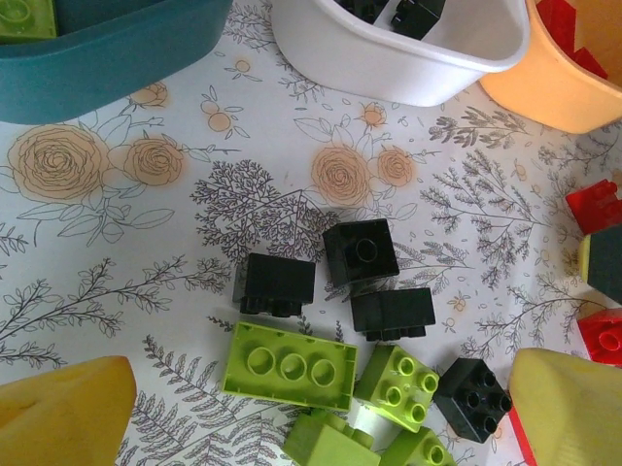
### How far are the pincers' tips from the long lime-green brick, in cm? Round it. Leave out the unit.
10

